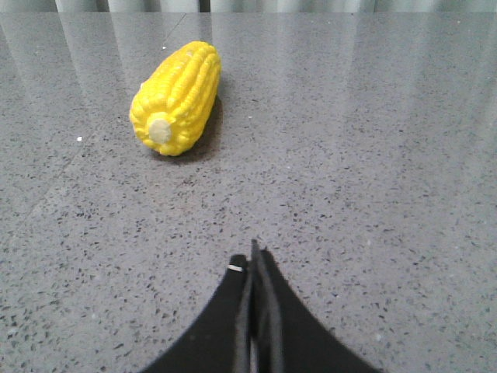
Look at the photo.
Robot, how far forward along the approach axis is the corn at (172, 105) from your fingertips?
0.138 meters

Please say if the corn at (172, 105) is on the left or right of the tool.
Left

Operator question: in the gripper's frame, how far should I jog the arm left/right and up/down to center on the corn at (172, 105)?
0.050 meters left, 0.030 meters up

